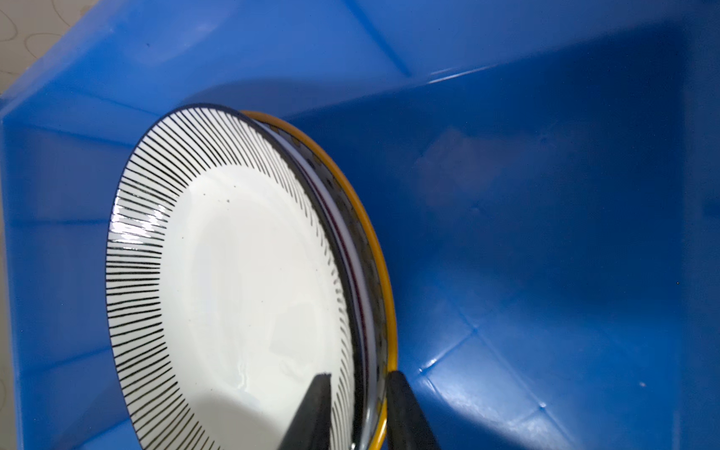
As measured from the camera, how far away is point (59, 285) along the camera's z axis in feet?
0.65

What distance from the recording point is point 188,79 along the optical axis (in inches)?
5.25

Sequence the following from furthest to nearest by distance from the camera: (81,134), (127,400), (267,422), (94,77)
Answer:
(81,134)
(127,400)
(267,422)
(94,77)

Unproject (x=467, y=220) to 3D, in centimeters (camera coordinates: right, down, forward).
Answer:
(4.8, -0.2, 12.7)

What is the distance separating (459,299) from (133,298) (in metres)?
0.21

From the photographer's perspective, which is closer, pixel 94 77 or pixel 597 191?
pixel 597 191

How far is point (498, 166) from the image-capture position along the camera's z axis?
0.12m

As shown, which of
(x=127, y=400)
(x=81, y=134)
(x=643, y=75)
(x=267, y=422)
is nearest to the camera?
(x=643, y=75)

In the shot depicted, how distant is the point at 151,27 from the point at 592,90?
15.7 cm

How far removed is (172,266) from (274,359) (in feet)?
0.33

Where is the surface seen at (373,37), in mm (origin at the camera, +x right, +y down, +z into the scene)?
(5, -63, 102)

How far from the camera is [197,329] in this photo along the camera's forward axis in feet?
0.62

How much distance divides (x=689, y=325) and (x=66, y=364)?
343 mm

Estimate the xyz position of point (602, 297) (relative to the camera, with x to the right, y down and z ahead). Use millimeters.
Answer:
(89, 25, 104)

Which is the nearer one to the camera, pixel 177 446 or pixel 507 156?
pixel 507 156

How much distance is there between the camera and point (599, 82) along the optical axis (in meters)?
0.10

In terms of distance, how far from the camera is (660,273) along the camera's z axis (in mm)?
96

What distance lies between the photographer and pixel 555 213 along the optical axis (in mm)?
111

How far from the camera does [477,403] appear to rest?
0.13 m

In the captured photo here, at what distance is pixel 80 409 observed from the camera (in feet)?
0.68

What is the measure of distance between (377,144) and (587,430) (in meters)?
0.14

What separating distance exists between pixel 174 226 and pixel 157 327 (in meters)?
0.07
